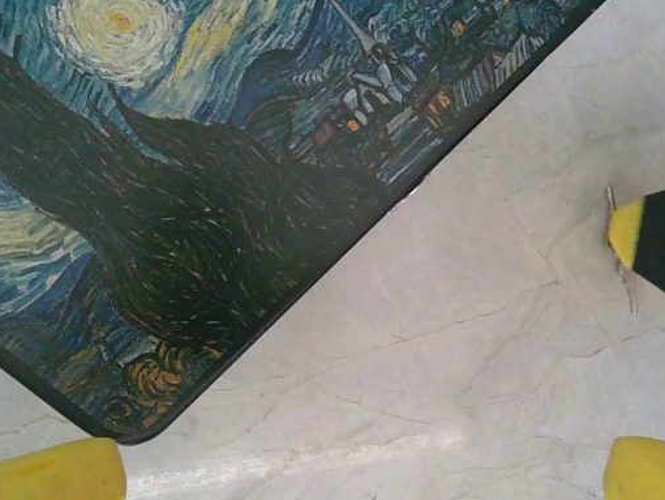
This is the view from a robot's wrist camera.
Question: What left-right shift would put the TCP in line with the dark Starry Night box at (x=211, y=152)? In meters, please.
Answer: left: 0.043 m

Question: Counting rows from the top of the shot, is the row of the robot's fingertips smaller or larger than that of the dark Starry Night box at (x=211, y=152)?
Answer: larger

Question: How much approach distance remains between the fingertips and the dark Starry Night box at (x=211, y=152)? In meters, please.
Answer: 0.078 m

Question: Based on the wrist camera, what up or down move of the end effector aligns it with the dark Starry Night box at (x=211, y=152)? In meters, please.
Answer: up: 0.039 m

